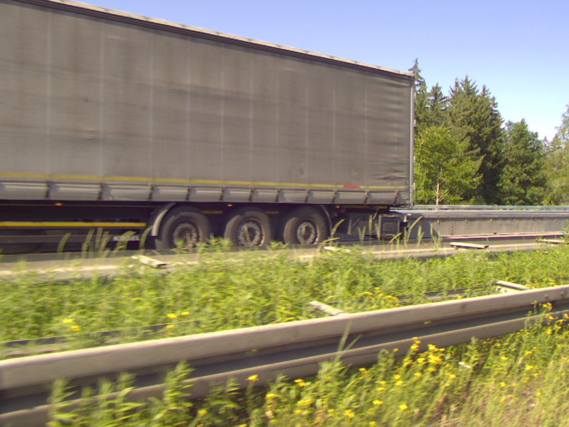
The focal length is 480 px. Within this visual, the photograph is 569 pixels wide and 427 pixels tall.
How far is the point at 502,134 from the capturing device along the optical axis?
7486 centimetres

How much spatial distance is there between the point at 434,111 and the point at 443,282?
8230 mm

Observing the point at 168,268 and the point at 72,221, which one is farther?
the point at 72,221

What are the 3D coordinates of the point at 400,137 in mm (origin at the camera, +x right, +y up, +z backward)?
(2636, 1669, -11082)

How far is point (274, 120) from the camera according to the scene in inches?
355

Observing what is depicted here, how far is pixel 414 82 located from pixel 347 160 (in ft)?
8.99

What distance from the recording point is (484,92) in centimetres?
7318

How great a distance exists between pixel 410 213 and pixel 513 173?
6626 centimetres

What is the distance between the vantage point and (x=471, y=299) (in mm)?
3359

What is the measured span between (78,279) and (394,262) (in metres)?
2.67

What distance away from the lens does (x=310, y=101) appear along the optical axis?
9525 mm

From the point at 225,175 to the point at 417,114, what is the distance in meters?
5.25

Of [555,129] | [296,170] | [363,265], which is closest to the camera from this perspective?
[363,265]

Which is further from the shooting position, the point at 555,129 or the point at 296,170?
the point at 555,129

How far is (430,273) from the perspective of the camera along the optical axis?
4027mm

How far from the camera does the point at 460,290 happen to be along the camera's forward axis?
12.4 ft

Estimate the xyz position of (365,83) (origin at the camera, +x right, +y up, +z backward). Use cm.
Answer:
(174, 269, -1038)

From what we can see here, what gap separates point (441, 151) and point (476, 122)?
59.9m

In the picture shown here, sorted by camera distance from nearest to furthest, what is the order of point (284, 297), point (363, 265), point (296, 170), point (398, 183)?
point (284, 297) < point (363, 265) < point (296, 170) < point (398, 183)

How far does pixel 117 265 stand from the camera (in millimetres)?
3100

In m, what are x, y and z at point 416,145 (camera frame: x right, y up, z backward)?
(3.07, 1.54, -11.37)

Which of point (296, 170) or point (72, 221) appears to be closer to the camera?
point (72, 221)

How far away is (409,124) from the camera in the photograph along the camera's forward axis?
36.4ft
